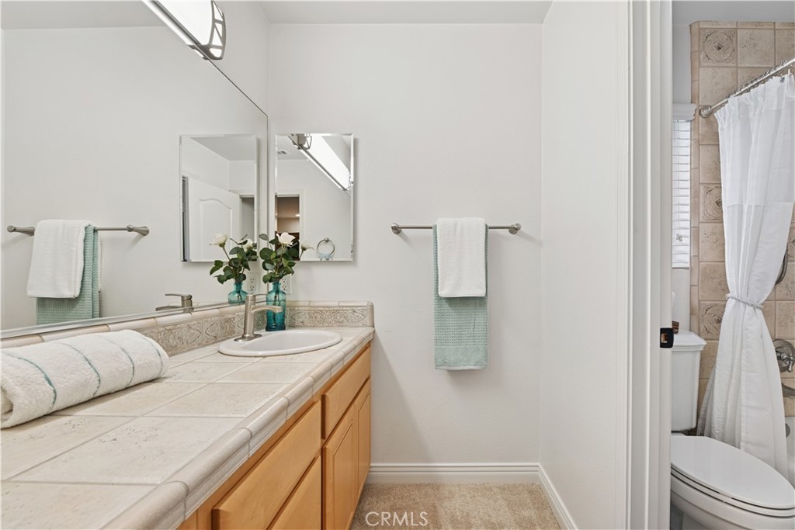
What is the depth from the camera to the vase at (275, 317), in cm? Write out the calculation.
Opposite edges: (276, 281), (275, 331)
True size parallel to the image plane ≈ 24.8 cm
Size in pixels = √((276 - 275)² + (331 - 281)²) = 50 px
Focal length ≈ 310 px
Depth = focal length · true size / size in pixels = 310 · 24.8 / 50 = 153.8 cm
